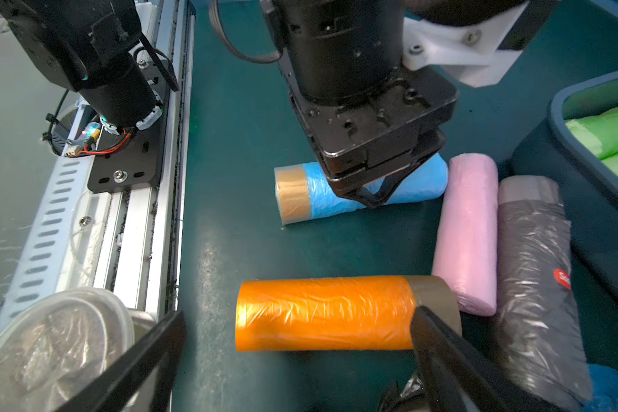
<question>Do you need to move left to be aligned with the pink roll seen at (x=466, y=228)? True or false?</question>
<answer>false</answer>
<question>Which side would I find the dark grey roll seen at (x=536, y=270) on relative to my fingers, left or right? Reply in plain English.</question>
<answer>Right!</answer>
<question>Would a 10 cm advance of the TCP along its approach vector fall short of the dark grey roll seen at (x=536, y=270)? True or false?</question>
<answer>false</answer>
<question>How much more must the gripper move forward for its fingers to be level with the pink roll seen at (x=466, y=228)? Reply in plain English.</question>
<answer>Approximately 10 cm.</answer>
